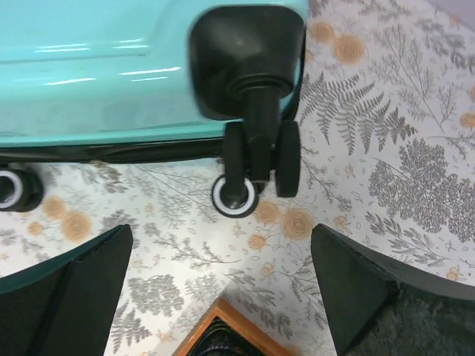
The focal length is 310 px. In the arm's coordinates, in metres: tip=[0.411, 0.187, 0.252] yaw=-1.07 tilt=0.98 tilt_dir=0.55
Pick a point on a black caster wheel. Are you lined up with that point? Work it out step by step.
Black caster wheel: pixel (230, 206)
Spot straight below the gripper: (237, 228)
Offset right in the image ≈ -0.006 m
Offset up in the image ≈ 0.025 m
Image right, in the arm's axes = (cos(yaw), sin(yaw)) = (cos(-1.07), sin(-1.07)) = (0.480, -0.877)
Image up, in the arm's axes = (-sin(yaw), cos(yaw)) = (0.877, 0.480)
Move = offset right × image right + offset up × image up = -0.006 × (0.480, -0.877) + 0.025 × (0.877, 0.480) = (0.019, 0.017) m
Goal = tip + move = (0.411, 0.187) + (0.019, 0.017) = (0.430, 0.204) m
Length of the move = √(0.019² + 0.017²) = 0.025 m
Lined up (within 0.02 m)? 0.025 ≥ 0.02, so no
